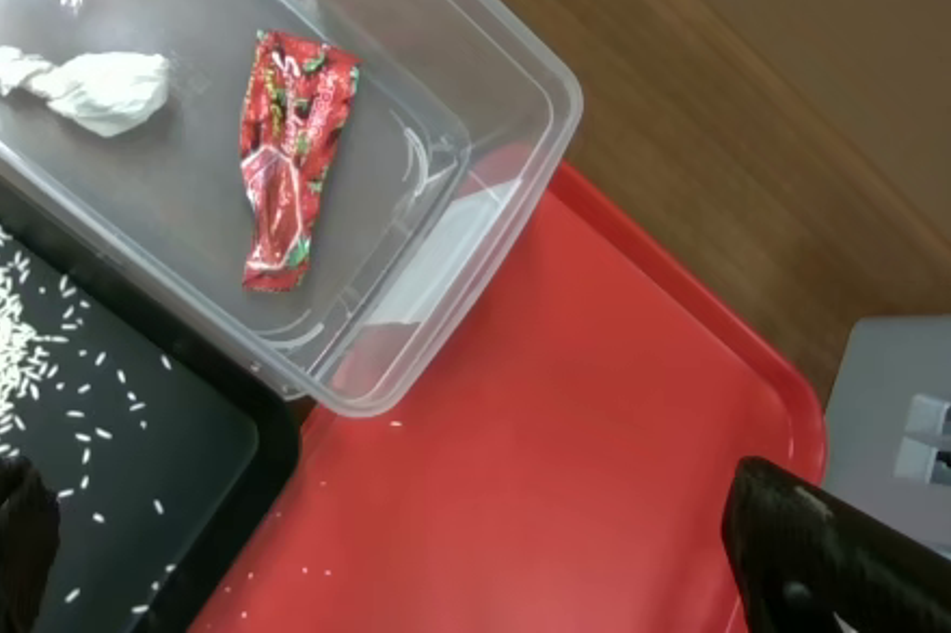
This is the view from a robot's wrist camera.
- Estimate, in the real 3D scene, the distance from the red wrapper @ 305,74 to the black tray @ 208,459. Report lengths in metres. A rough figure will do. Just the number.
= 0.20
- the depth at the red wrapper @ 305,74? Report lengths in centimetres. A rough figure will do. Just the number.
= 36
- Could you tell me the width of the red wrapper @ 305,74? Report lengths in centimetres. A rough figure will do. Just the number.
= 4
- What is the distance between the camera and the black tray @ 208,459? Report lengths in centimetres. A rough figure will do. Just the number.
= 32
